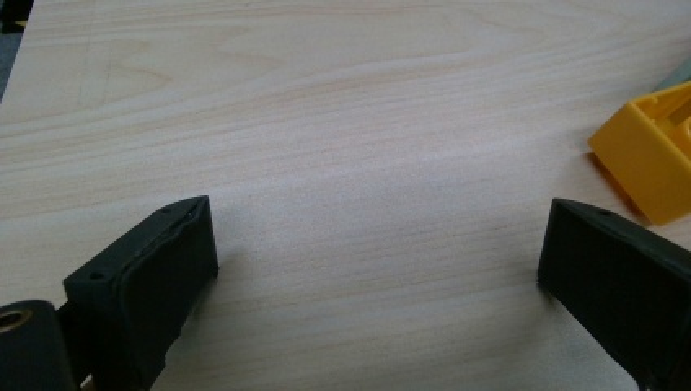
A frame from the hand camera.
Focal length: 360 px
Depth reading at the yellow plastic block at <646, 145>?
9.4 cm
